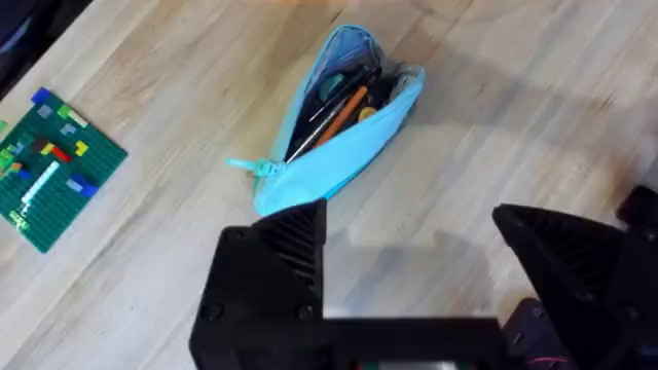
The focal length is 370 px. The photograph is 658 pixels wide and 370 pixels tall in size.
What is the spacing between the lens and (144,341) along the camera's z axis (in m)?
0.436

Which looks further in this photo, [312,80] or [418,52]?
[418,52]

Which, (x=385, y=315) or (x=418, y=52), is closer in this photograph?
(x=385, y=315)

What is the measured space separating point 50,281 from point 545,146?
0.621 metres

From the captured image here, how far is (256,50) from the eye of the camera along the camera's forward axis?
0.504 meters

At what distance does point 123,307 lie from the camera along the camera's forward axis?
0.447 meters

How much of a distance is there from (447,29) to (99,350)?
58.1 centimetres

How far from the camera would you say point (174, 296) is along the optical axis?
1.456ft

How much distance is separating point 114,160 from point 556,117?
55.2cm

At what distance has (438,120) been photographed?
1.501ft

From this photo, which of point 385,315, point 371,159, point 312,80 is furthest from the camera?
point 371,159

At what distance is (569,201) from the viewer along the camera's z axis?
422 millimetres

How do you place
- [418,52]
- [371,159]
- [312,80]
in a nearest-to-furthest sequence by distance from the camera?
[312,80]
[371,159]
[418,52]

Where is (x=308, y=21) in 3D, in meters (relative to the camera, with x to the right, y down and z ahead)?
(-0.024, -0.226, 0.505)

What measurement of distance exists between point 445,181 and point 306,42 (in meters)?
0.256

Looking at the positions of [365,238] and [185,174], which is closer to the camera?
[365,238]

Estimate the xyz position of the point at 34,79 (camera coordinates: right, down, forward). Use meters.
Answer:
(-0.414, -0.155, 0.531)

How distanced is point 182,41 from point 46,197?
0.893 ft

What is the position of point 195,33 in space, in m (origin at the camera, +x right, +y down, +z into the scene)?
(-0.181, -0.216, 0.520)

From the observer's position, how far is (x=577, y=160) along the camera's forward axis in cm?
43.1

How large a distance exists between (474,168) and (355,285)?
0.642 feet

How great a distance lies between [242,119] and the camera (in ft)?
1.587

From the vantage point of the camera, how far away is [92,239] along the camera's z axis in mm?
470
